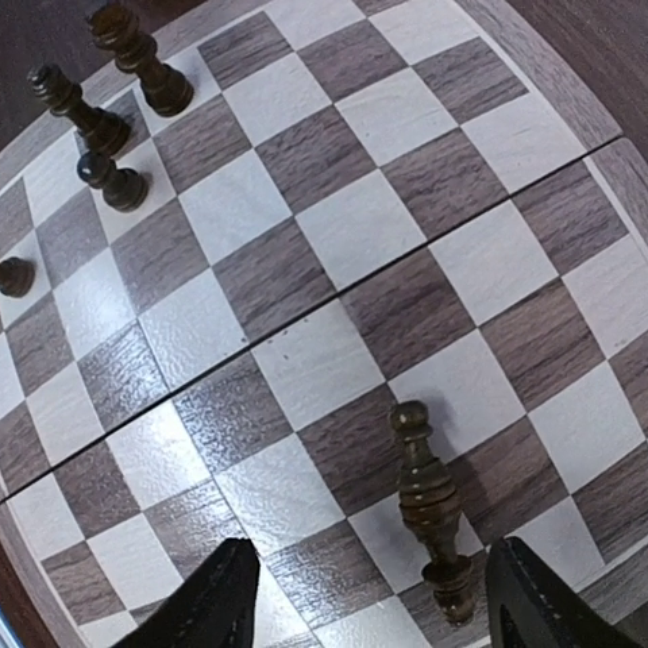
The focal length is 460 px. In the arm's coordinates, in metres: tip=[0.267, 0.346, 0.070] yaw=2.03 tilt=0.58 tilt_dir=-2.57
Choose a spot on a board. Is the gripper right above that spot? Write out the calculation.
Board: at (394, 209)
Where the gripper would land: (380, 524)
Error right in the image ≈ 0.007 m
Error up in the image ≈ 0.094 m
Image right, in the arm's axes = (cos(yaw), sin(yaw)) = (cos(2.03), sin(2.03)) = (-0.443, 0.896)
Image up, in the arm's axes = (-sin(yaw), cos(yaw)) = (-0.896, -0.443)
Move = error right × image right + error up × image up = 0.007 × (-0.443, 0.896) + 0.094 × (-0.896, -0.443) = (-0.087, -0.035) m
New position = tip + move = (0.267, 0.346) + (-0.087, -0.035) = (0.180, 0.311) m
Distance to move = √((-0.087)² + (-0.035)²) = 0.094 m
Lined up (within 0.02 m)? 0.094 ≥ 0.02, so no
